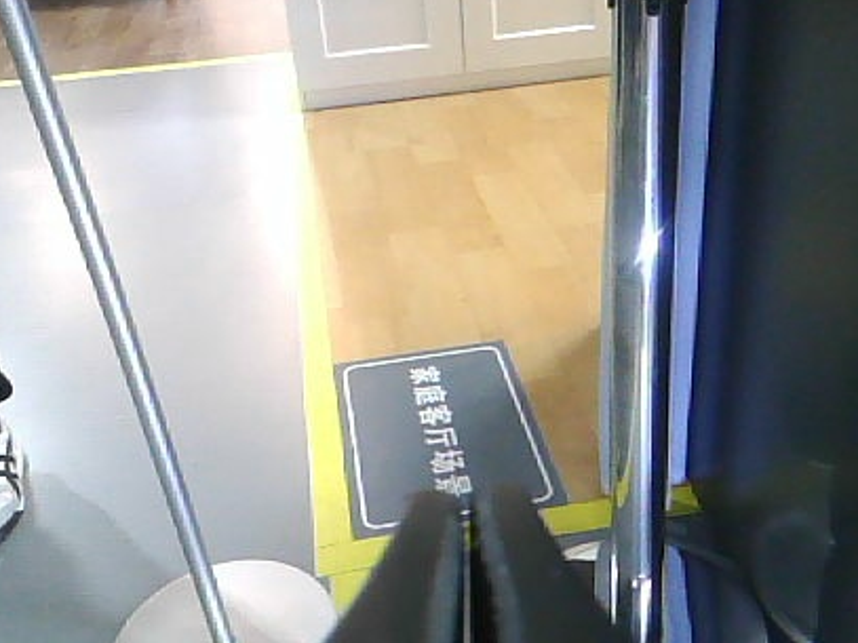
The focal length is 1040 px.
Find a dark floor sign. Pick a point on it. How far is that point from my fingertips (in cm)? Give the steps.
Where the fingertips would meet: pixel (465, 557), depth ≈ 12.0 cm
Dark floor sign: pixel (433, 420), depth ≈ 168.6 cm
Forward = object depth - fingertip depth = 168.6 - 12.0 = 156.6 cm
Right of the fingertips ≈ -4.9 cm
Down from the fingertips ≈ 17.1 cm
Distance = sqrt(forward^2 + right^2 + down^2) = sqrt(156.6^2 + (-4.9)^2 + 17.1^2) = 157.6 cm
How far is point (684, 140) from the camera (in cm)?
118.5
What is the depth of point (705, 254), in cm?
126.0
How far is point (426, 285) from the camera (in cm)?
208.1
